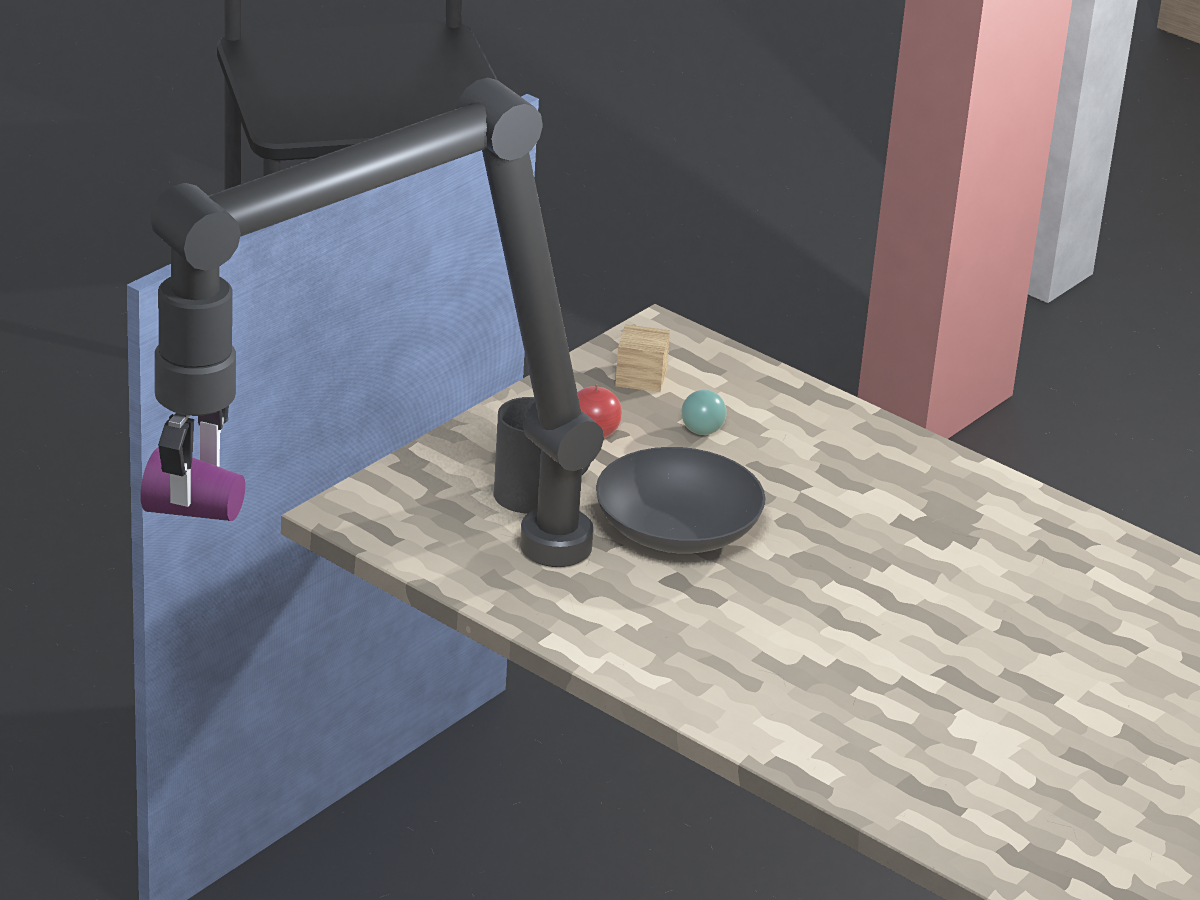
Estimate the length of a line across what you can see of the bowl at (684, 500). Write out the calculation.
Physical span ≈ 19.3 cm
Opposite edges: (598, 500), (764, 500)
Apparent span = 764 - 598 = 166 px
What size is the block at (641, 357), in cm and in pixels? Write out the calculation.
Physical span ≈ 7.6 cm
Opposite edges: (638, 388), (646, 327)
Apparent span = √((646 - 638)² + (388 - 327)²) = 62 px
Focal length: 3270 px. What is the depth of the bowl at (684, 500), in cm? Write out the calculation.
Depth = focal length × physical span / apparent span = 3270 × 19.3 / 166 = 380.2 cm
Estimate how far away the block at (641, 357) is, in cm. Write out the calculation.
Depth = focal length × physical span / apparent span = 3270 × 7.6 / 62 = 400.8 cm
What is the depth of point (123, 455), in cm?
524.4
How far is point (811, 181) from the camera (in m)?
6.182
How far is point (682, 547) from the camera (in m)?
3.721
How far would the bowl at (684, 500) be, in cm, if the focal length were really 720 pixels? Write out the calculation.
Depth = focal length × physical span / apparent span = 720 × 19.3 / 166 = 83.7 cm
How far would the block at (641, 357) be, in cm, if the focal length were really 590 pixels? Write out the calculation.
Depth = focal length × physical span / apparent span = 590 × 7.6 / 62 = 72.3 cm
